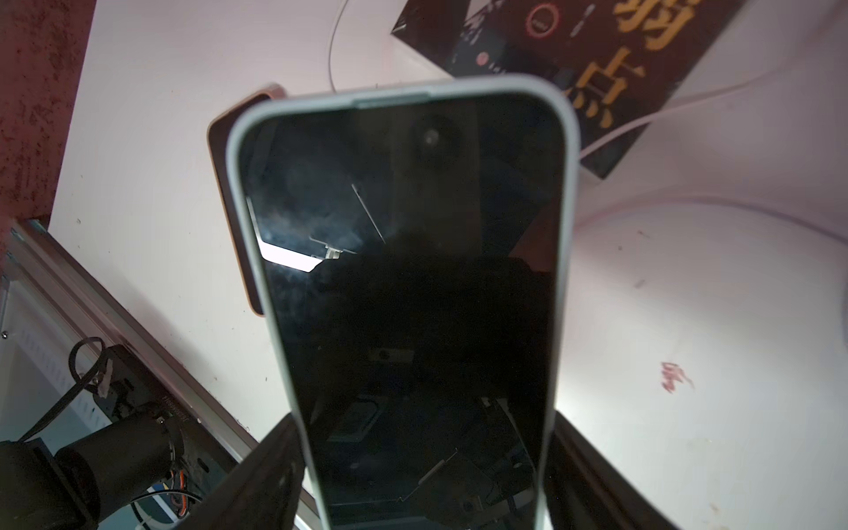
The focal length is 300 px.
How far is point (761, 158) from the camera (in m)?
0.141
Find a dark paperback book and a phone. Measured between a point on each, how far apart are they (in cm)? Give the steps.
Dark paperback book: at (616, 52), depth ≈ 14.4 cm
Phone: at (404, 194), depth ≈ 6.4 cm
Difference across the image ≈ 12.8 cm
Depth difference = 14.4 - 6.4 = 8.0 cm
Total distance = √(difference across the image² + depth difference²) = √(12.8² + 8.0²) = 15.1 cm
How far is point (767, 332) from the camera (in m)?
0.147
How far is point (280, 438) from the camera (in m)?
0.081
